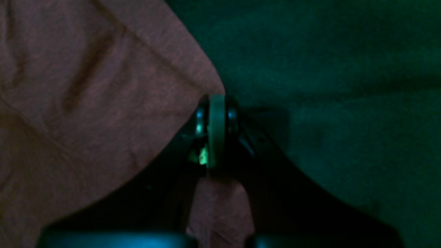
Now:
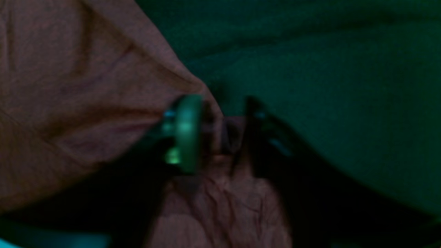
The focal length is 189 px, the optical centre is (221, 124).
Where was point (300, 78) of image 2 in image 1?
[358, 142]
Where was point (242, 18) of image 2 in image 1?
[293, 71]
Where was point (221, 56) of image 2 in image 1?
[265, 114]
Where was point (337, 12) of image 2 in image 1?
[409, 67]
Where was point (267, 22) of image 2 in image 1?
[323, 76]
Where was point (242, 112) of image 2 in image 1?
hidden
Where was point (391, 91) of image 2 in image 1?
out of view
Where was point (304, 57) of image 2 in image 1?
[365, 118]
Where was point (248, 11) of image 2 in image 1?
[301, 63]
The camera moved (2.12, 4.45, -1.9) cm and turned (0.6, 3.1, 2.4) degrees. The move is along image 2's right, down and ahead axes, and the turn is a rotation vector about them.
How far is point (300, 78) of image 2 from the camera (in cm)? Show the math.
In image 1: (358, 142)
Lens distortion: small
Corrected for the turn = (358, 142) rotated by (-0.6, -3.1, -2.4) degrees = (344, 138)
Parallax in y = 138 - 78 = 60 px
Pixels from centre = 138 - 124 = 14 px
Depth = (focal length * move down - pixels from centre * move ahead) / parallax = (189 * 4.45 - 14 * (-1.9)) / 60 = (841.05 - (-26.6)) / 60 = 867.65 / 60 = 14.5 cm
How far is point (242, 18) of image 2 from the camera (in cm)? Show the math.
In image 1: (293, 71)
Lens distortion: small
Corrected for the turn = (293, 71) rotated by (-0.6, -3.1, -2.4) degrees = (279, 71)
Parallax in y = 71 - 18 = 53 px
Pixels from centre = 71 - 124 = -53 px
Depth = (focal length * move down - pixels from centre * move ahead) / parallax = (189 * 4.45 - (-53) * (-1.9)) / 53 = (841.05 - 100.7) / 53 = 740.35 / 53 = 14.0 cm
